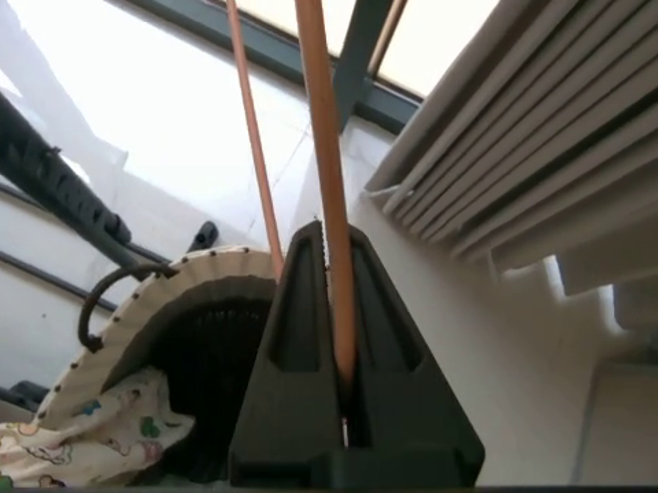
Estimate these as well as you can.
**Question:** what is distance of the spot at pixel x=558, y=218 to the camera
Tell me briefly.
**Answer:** Around 80.6 cm.

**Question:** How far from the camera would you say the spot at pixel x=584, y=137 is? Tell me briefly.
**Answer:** The camera is 63.2 cm from the spot at pixel x=584, y=137.

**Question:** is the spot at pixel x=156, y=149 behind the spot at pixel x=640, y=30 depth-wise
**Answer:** Yep

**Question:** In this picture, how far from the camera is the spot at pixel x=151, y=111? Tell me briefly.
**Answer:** 96.0 cm or so.

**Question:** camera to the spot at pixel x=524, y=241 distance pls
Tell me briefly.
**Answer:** About 91.7 cm from the camera.

